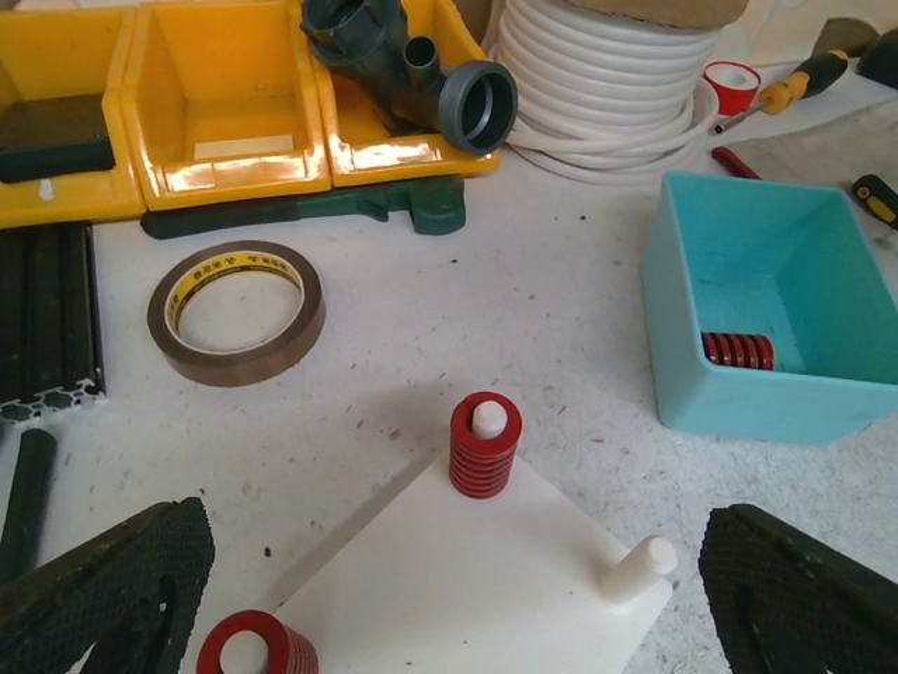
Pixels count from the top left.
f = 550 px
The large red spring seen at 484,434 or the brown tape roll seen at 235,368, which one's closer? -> The large red spring
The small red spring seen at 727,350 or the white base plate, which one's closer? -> The white base plate
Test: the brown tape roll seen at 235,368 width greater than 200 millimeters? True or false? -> False
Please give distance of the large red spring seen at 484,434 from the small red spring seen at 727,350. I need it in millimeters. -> 158 millimeters
